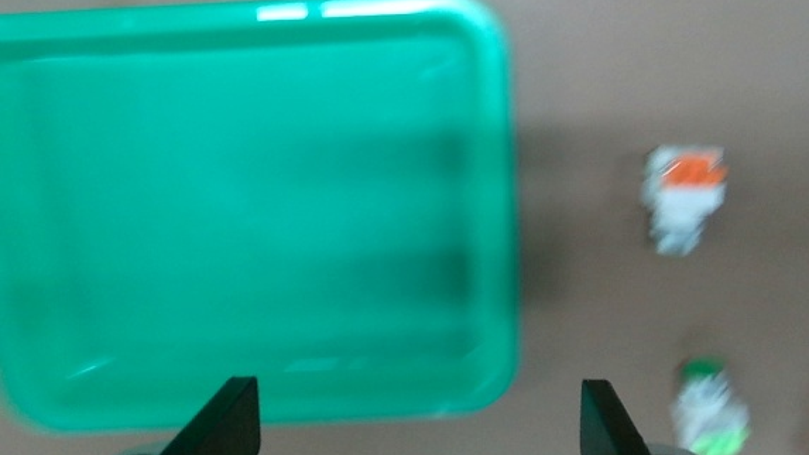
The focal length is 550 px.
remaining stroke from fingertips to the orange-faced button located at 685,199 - 18 cm
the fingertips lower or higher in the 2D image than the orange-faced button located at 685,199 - lower
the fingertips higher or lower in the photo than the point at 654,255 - lower
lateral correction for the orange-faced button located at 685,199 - right by 15 cm
